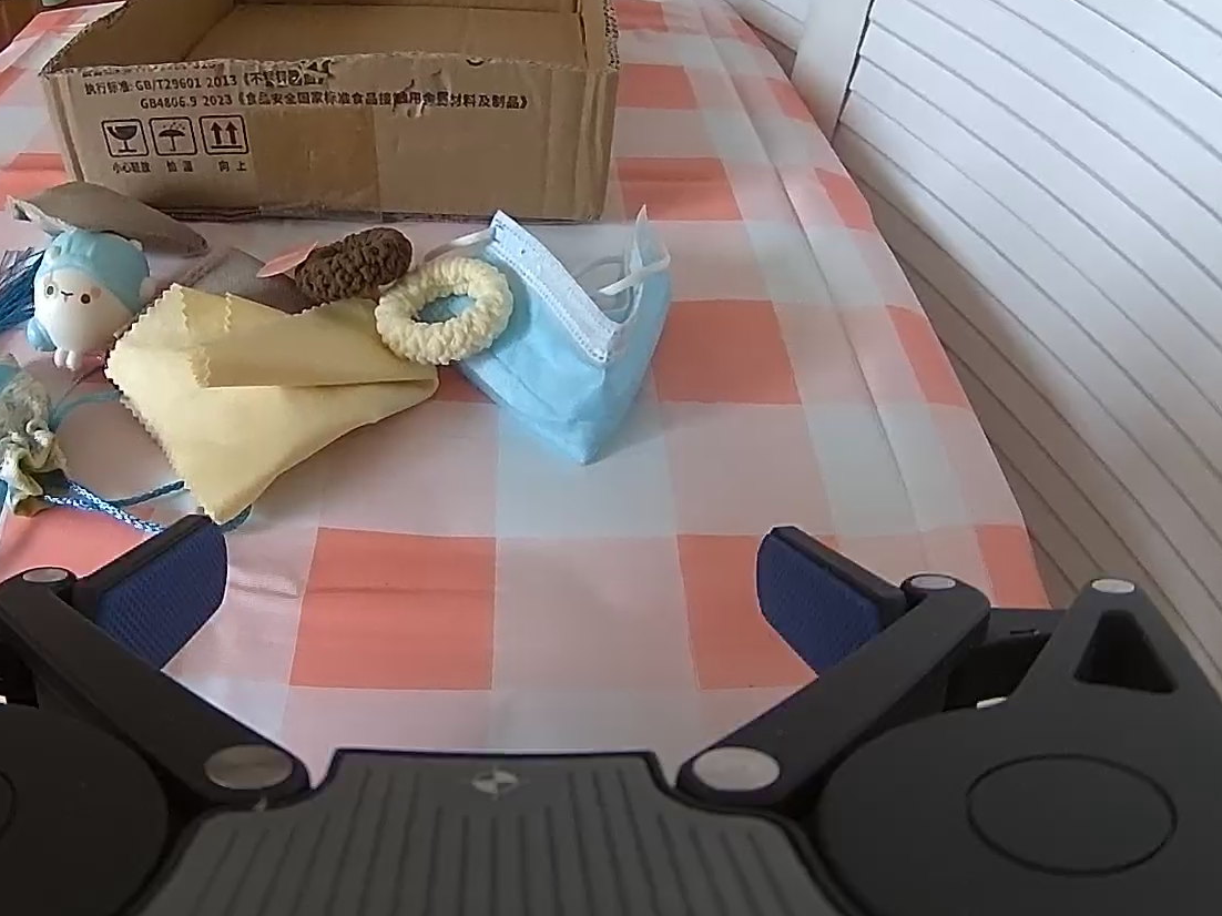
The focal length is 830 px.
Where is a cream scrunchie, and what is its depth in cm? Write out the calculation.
Position in the image: (439, 344)
Opposite edges: (382, 342), (505, 281)
Size in the image = √((505 - 382)² + (342 - 281)²) = 137 px
True size ≈ 4.7 cm
Depth = focal length · true size / size in the image = 830 · 4.7 / 137 = 28.5 cm
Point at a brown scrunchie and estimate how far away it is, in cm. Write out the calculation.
Position in the image: (370, 260)
Opposite edges: (301, 291), (410, 244)
Size in the image = √((410 - 301)² + (291 - 244)²) = 119 px
True size ≈ 4.2 cm
Depth = focal length · true size / size in the image = 830 · 4.2 / 119 = 29.3 cm
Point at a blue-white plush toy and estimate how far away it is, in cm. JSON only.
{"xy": [93, 280], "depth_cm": 27.9}
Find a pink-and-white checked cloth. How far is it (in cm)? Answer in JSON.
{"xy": [439, 584], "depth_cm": 23.9}
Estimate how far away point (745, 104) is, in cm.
46.8
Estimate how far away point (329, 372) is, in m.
0.27
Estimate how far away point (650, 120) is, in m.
0.44
